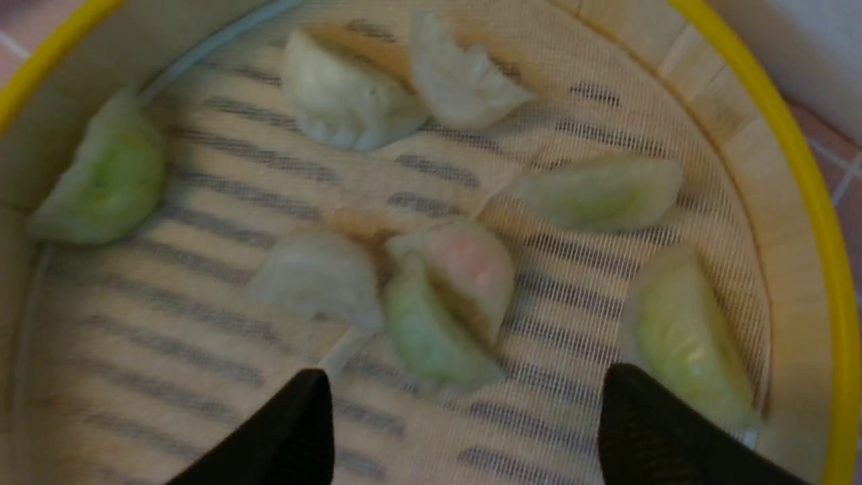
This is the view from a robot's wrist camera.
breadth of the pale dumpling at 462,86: 0.025 m
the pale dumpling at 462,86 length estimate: 0.037 m
